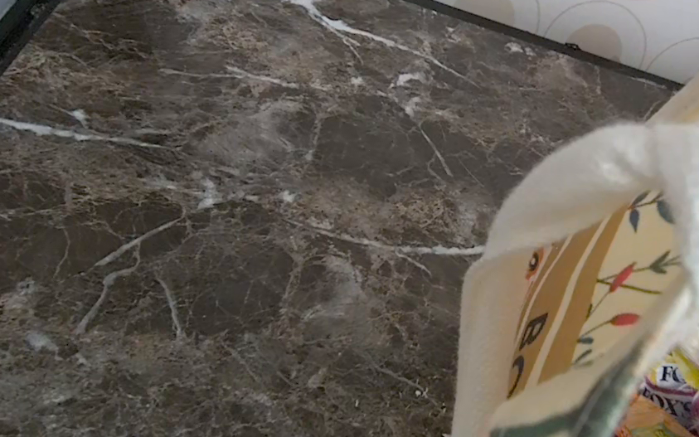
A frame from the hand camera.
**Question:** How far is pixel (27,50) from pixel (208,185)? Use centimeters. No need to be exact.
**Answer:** 14 centimetres

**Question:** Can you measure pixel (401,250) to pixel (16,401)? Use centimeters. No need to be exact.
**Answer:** 19 centimetres

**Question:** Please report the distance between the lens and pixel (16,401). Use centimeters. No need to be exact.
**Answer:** 31 centimetres

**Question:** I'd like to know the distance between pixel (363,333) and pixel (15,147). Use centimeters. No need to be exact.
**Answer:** 21 centimetres

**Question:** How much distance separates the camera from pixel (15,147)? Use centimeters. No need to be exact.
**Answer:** 38 centimetres

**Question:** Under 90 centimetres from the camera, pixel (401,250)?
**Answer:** yep

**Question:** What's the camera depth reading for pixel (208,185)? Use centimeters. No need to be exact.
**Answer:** 37 centimetres

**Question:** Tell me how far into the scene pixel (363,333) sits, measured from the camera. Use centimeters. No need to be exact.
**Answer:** 33 centimetres

